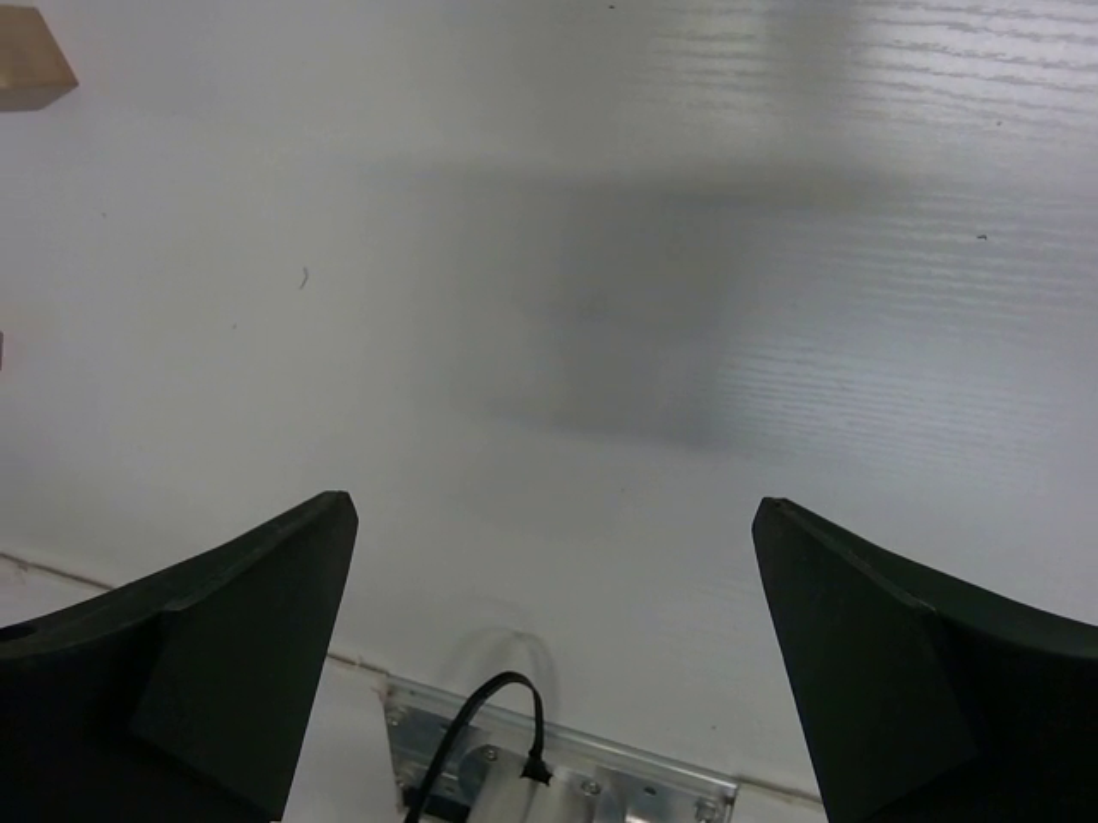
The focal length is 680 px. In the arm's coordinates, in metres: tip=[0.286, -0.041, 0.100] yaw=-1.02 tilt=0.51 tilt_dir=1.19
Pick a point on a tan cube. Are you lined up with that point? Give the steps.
Tan cube: pixel (36, 76)
Where the gripper would land: (652, 342)
Error right in the image ≈ -0.252 m
Error up in the image ≈ 0.092 m
Image right, in the arm's axes = (cos(yaw), sin(yaw)) = (cos(-1.02), sin(-1.02)) = (0.523, -0.852)
Image up, in the arm's axes = (-sin(yaw), cos(yaw)) = (0.852, 0.523)
Move = error right · image right + error up · image up = -0.252 · (0.523, -0.852) + 0.092 · (0.852, 0.523) = (-0.053, 0.263) m
New position = tip + move = (0.286, -0.041) + (-0.053, 0.263) = (0.233, 0.222) m
Distance to move = √((-0.053)² + 0.263²) = 0.268 m
Lined up (within 0.02 m)? 0.268 ≥ 0.02, so no
